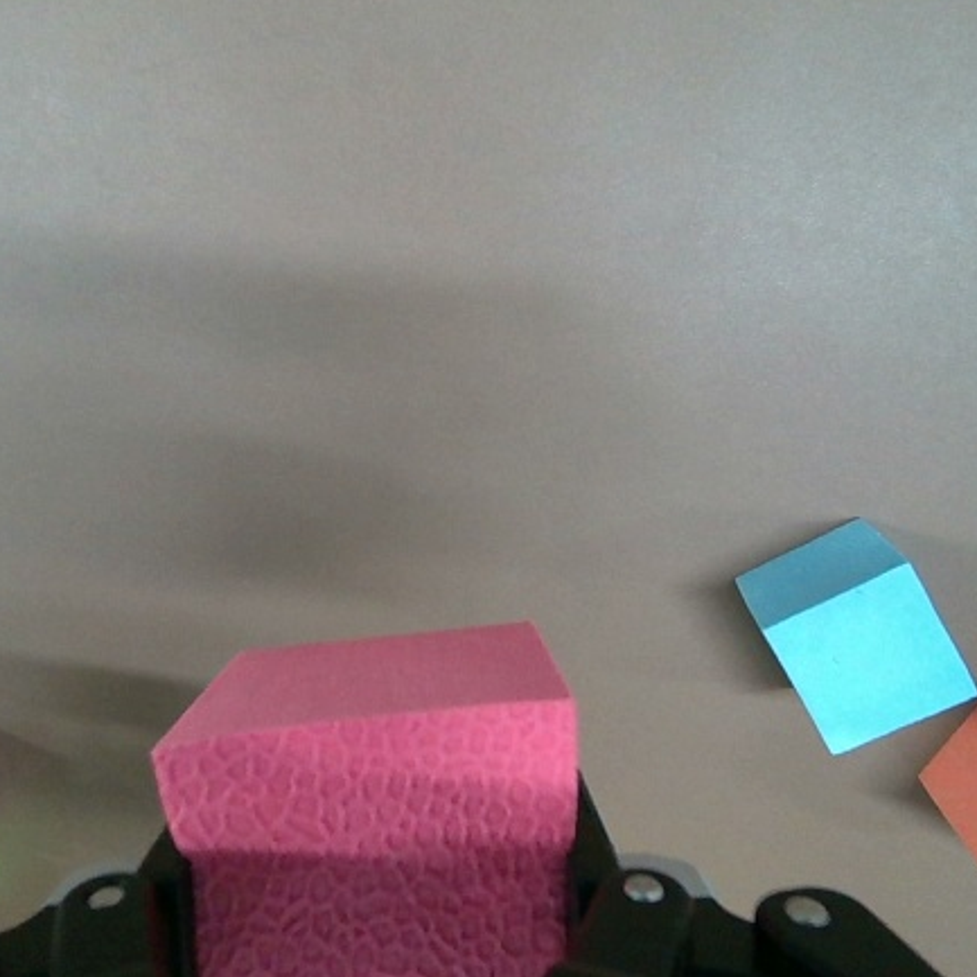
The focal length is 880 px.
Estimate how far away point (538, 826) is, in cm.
12.4
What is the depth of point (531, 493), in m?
0.387
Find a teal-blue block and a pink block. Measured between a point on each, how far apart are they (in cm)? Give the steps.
Teal-blue block: pixel (842, 610), depth: about 32.2 cm
Pink block: pixel (366, 795), depth: about 12.3 cm
Gap in the image plane: about 15.7 cm
Depth gap = 32.2 - 12.3 = 19.9 cm
Distance = sqrt(gap in the image plane^2 + depth gap^2) = sqrt(15.7^2 + 19.9^2) = 25.3 cm
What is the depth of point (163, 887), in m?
0.119
